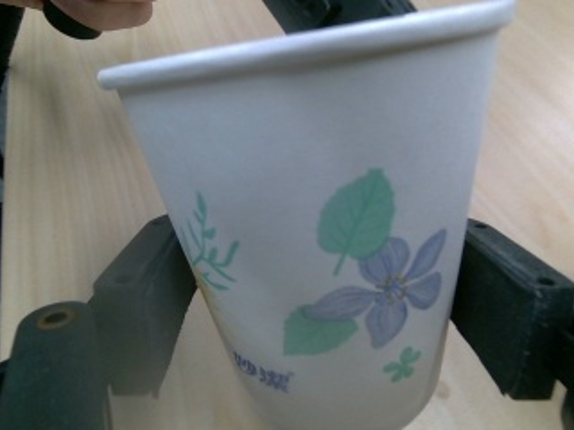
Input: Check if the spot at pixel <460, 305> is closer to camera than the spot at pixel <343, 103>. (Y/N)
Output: N
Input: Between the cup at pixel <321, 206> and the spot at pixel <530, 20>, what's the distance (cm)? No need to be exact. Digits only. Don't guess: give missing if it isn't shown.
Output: 37
